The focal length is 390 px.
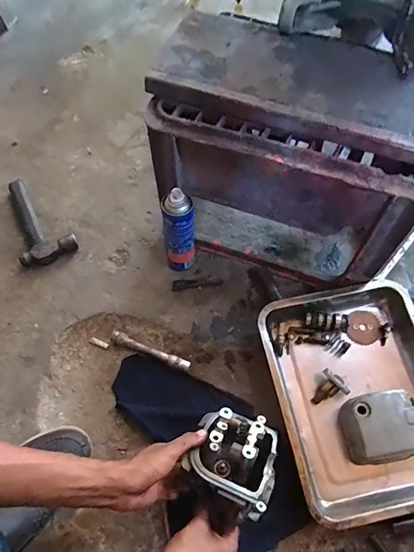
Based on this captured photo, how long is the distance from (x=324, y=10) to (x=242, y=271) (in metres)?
0.403

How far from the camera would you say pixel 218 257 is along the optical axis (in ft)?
2.497

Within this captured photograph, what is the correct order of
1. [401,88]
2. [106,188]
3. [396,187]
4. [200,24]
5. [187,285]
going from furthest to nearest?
[106,188] > [187,285] > [200,24] > [401,88] > [396,187]

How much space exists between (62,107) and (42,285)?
0.483 m

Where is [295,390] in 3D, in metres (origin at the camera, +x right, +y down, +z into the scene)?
(0.149, 0.196, 0.639)

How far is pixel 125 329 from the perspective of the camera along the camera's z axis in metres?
0.695

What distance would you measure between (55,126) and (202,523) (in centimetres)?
88.2

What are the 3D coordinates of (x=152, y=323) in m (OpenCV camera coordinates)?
(-0.098, 0.089, 0.693)

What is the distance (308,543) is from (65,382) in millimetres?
465

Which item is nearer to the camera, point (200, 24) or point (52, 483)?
point (52, 483)

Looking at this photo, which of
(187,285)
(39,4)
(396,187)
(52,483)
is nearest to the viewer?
(52,483)

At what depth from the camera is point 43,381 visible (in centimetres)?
63.0

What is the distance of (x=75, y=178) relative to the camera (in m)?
0.875

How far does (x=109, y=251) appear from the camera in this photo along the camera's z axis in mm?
772

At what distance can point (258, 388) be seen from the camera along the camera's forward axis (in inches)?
25.76

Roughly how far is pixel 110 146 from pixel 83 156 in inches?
2.60

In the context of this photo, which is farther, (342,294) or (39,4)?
(39,4)

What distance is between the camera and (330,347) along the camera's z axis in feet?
2.183

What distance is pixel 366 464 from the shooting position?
1.936 feet

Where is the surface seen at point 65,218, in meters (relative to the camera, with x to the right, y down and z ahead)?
(-0.291, -0.114, 0.807)

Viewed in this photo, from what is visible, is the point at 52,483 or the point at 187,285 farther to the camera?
the point at 187,285

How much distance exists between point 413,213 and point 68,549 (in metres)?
0.680

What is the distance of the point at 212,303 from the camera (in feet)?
2.323
